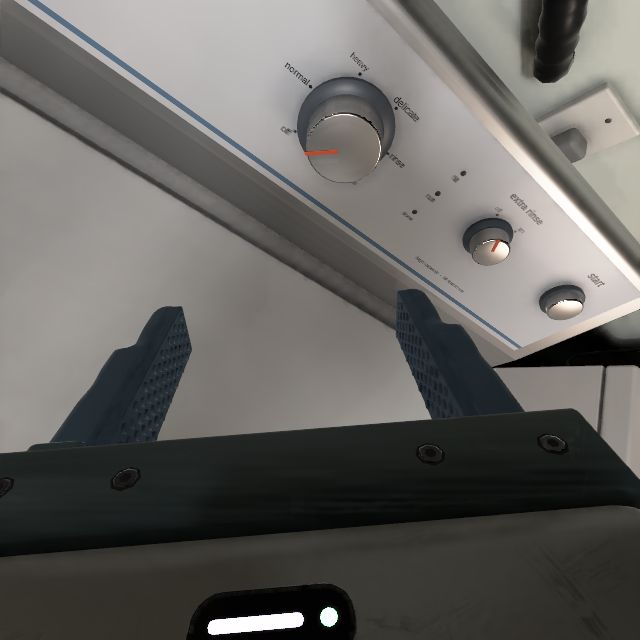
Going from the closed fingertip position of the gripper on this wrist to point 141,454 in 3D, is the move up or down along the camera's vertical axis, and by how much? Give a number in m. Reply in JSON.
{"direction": "down", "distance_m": 0.023}

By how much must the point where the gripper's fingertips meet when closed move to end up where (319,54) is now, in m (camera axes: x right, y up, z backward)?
(0.010, 0.166, -0.098)

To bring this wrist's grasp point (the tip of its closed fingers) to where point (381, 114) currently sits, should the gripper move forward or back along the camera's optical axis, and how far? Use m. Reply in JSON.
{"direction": "forward", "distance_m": 0.116}

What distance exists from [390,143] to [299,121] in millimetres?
66

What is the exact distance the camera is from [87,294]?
29.1 centimetres

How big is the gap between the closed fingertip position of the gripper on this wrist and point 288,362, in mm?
211

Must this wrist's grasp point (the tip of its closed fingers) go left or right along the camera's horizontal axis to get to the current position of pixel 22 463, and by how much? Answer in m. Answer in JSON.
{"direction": "left", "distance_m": 0.041}

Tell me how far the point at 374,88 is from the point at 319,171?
0.062 m

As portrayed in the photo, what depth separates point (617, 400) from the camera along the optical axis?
2.112 ft

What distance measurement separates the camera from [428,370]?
12.2cm

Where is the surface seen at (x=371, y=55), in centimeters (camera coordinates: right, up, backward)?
(3.2, 16.4, -26.0)

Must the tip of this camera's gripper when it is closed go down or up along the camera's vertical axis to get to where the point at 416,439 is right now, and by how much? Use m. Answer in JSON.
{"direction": "down", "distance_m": 0.021}

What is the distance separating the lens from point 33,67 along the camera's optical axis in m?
0.287

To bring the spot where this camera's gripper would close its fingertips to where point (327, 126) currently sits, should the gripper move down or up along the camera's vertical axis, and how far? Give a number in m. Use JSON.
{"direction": "up", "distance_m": 0.123}

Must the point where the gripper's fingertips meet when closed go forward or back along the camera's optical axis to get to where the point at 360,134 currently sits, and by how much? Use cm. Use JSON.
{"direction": "forward", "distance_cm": 10.5}

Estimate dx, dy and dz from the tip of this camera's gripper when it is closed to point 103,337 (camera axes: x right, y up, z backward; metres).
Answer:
(-0.141, -0.012, -0.130)

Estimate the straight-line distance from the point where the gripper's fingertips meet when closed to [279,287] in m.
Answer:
0.215

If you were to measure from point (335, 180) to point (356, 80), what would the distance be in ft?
0.206

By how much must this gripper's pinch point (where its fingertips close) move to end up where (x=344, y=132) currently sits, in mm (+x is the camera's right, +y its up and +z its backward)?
(26, 120, -105)

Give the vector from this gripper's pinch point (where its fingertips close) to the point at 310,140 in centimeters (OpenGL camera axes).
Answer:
(0.4, 11.8, -11.1)
